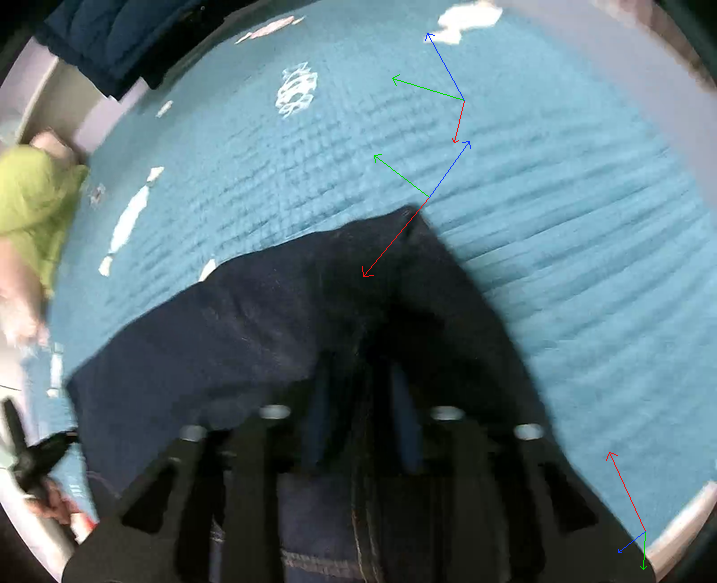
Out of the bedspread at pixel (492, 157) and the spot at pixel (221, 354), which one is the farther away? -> the spot at pixel (221, 354)
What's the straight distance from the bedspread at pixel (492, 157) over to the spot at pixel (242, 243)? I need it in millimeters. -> around 180 mm
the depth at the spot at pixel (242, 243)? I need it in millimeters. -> around 188 mm
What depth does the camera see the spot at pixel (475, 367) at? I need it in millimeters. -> around 118 mm
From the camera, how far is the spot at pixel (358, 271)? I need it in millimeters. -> around 143 mm
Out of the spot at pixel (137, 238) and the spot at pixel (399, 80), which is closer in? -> the spot at pixel (399, 80)
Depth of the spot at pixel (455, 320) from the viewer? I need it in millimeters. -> around 126 mm
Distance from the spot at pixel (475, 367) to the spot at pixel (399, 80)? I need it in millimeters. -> around 227 mm
